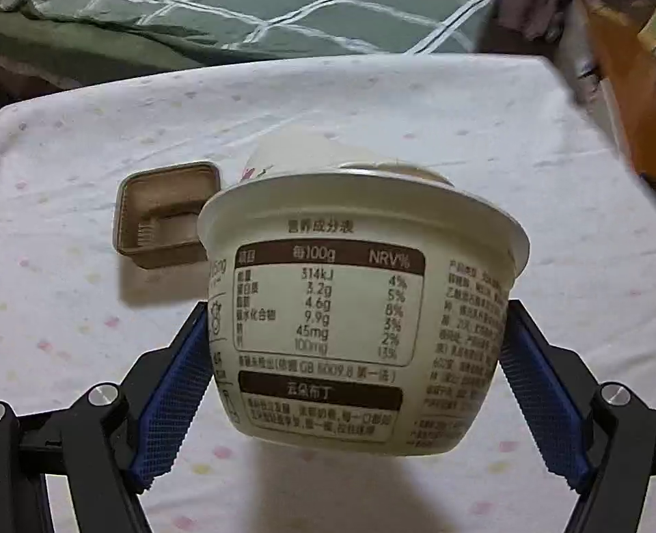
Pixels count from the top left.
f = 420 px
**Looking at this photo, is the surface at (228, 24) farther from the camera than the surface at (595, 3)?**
no

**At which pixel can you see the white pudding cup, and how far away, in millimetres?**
(357, 313), 77 millimeters

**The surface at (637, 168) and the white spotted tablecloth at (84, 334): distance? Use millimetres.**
approx. 891 millimeters

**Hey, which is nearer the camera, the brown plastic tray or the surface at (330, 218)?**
the surface at (330, 218)

